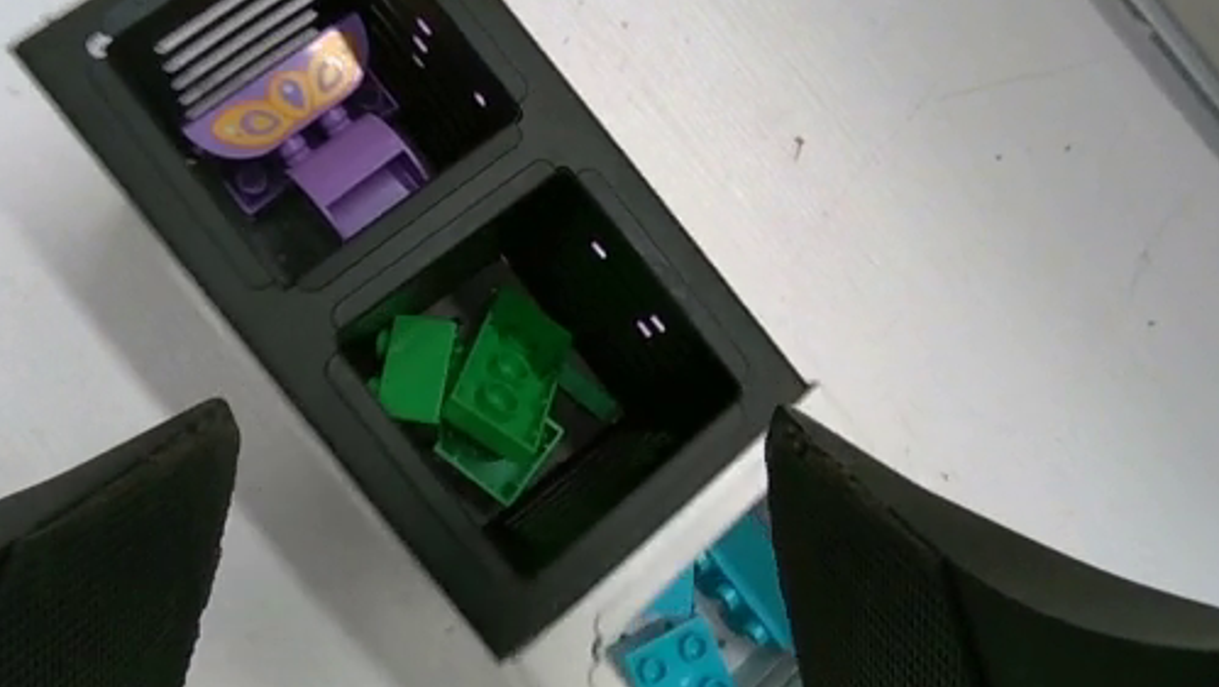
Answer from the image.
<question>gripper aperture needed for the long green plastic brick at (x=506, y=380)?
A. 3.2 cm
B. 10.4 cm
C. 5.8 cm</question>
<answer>A</answer>
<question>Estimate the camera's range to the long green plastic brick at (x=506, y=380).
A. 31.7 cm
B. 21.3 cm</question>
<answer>A</answer>
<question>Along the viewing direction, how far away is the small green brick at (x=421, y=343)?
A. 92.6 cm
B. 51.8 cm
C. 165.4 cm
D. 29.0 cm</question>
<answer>D</answer>
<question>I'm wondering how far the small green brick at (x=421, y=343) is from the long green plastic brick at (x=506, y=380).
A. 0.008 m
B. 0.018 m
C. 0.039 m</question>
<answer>C</answer>
